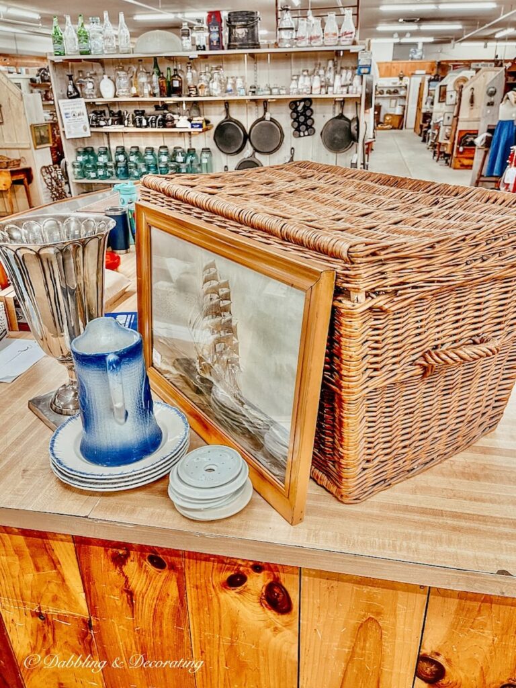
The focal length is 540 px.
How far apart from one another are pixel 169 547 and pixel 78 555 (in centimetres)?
18

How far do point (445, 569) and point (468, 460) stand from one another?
26cm

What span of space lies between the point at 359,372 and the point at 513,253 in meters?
0.29

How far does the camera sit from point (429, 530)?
2.50ft

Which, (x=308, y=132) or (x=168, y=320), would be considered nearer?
(x=168, y=320)

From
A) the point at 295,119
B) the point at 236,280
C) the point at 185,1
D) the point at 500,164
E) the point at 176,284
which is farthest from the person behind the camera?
the point at 185,1

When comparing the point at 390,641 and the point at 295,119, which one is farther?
the point at 295,119

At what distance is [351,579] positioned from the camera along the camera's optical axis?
77cm

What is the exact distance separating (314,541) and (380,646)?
0.23 meters

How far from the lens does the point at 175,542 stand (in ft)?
2.54

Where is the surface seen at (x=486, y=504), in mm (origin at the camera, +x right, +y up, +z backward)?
(342, -240, -811)

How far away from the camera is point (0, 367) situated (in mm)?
1228

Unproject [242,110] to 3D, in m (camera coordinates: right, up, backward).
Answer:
(-0.15, 2.16, -5.03)

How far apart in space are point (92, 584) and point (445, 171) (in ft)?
34.6

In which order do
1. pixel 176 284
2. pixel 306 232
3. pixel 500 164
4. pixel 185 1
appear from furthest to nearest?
pixel 185 1
pixel 500 164
pixel 176 284
pixel 306 232

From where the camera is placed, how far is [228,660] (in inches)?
35.1

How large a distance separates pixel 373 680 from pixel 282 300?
62 cm

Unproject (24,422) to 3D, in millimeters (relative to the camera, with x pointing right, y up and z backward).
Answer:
(-439, -149, -1021)

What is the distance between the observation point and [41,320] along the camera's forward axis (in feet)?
3.15

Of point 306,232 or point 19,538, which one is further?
point 19,538

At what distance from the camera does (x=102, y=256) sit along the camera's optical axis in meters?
1.01

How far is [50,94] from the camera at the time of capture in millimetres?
10102

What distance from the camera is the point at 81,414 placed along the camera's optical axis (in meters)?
0.82
